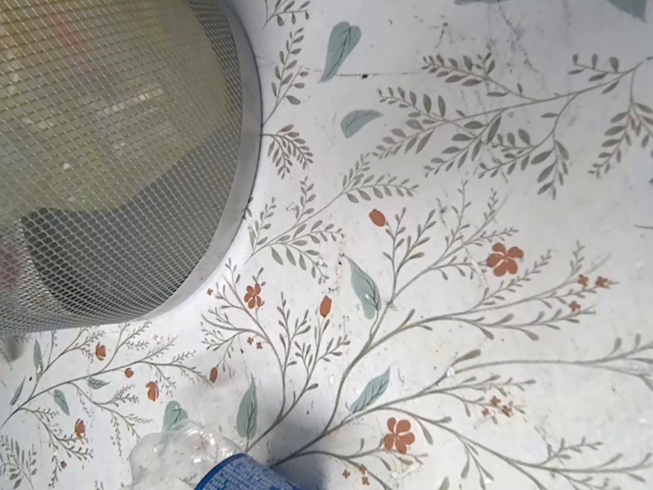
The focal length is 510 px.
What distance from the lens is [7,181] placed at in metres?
0.197

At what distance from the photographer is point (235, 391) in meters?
0.286

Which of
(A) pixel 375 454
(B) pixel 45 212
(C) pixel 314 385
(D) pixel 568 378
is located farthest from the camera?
(C) pixel 314 385

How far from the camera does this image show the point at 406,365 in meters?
0.232

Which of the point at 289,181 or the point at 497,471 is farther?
the point at 289,181

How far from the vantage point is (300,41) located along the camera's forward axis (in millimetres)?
281

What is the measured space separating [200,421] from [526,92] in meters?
0.239

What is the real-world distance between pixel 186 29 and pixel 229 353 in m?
0.159

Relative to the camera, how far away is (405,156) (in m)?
0.241

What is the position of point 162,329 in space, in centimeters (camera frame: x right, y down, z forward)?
(-10.1, 4.9, 32.3)

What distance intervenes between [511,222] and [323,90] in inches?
4.74

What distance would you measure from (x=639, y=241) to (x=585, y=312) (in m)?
0.032

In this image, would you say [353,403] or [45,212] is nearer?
[45,212]

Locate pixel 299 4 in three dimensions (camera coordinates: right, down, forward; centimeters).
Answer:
(-1.4, -12.3, 28.4)

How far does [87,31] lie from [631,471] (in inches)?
10.23

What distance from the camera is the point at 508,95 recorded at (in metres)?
0.216

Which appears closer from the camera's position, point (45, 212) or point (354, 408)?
point (45, 212)

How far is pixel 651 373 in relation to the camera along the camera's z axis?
0.178m

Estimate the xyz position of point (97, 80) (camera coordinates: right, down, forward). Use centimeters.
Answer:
(-9.1, -6.1, 21.3)

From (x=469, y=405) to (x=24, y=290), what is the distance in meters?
0.198

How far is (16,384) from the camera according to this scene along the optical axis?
40.2 cm

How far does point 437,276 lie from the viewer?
0.227 m

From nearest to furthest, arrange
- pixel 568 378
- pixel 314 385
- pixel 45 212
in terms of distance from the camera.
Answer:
pixel 568 378 → pixel 45 212 → pixel 314 385
